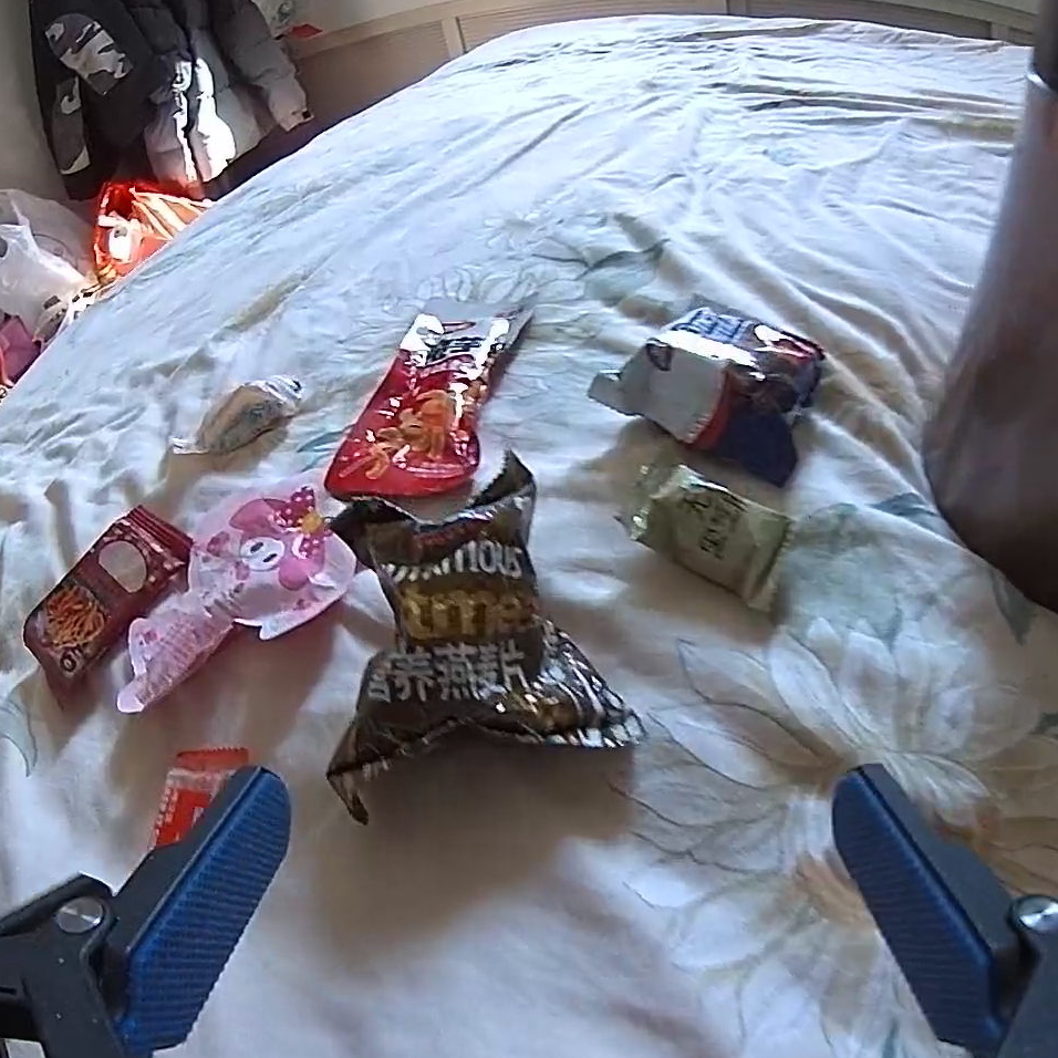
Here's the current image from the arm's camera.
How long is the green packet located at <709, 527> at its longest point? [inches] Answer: 1.7 inches or so.
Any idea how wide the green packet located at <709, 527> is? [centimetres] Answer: Maybe 2.7 centimetres.
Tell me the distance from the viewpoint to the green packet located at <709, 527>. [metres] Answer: I'd say 0.199 metres.
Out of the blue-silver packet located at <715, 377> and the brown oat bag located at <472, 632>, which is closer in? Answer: The brown oat bag is closest.
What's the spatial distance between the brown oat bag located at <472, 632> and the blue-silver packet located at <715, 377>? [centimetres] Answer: Roughly 12.7 centimetres in a straight line.
